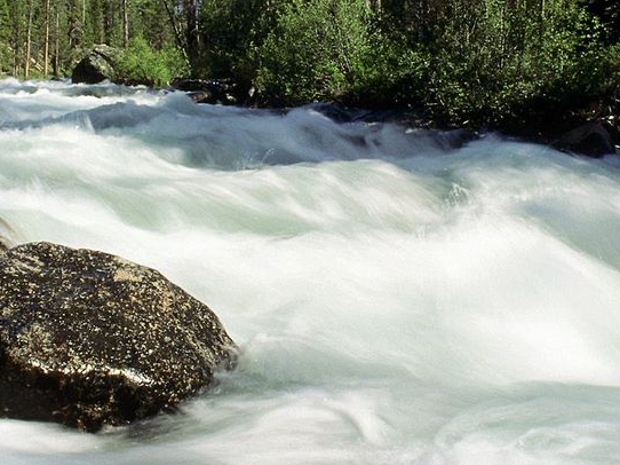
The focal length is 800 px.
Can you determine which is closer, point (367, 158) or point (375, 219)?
point (375, 219)

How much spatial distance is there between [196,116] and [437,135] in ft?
19.9

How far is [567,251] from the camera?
28.8 feet

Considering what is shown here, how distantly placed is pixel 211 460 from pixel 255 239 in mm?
4615

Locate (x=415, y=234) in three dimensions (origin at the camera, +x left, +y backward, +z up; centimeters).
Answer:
(-120, -924, 0)

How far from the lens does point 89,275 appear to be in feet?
18.5

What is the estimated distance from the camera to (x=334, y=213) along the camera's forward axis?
1073 centimetres

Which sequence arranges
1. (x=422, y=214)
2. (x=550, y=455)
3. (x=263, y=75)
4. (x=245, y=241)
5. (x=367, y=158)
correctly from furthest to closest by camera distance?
(x=263, y=75), (x=367, y=158), (x=422, y=214), (x=245, y=241), (x=550, y=455)

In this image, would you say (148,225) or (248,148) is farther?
(248,148)

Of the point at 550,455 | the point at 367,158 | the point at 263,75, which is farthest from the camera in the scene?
the point at 263,75

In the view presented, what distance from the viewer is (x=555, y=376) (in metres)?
6.39

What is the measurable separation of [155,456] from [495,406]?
2337 millimetres

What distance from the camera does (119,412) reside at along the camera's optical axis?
5.12 m

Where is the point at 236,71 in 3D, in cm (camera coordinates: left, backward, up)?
(242, -2583, 528)

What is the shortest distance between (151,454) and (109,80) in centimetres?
3536

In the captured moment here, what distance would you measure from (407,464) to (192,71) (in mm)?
32081

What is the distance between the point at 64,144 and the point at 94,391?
9728 mm

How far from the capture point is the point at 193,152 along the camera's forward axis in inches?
596

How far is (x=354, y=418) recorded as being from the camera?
5392mm

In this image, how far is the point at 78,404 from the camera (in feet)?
16.5

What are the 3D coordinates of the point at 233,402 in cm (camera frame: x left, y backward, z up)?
(50, -545, -109)

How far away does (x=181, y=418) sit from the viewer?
521 centimetres

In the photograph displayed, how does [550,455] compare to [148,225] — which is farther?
[148,225]
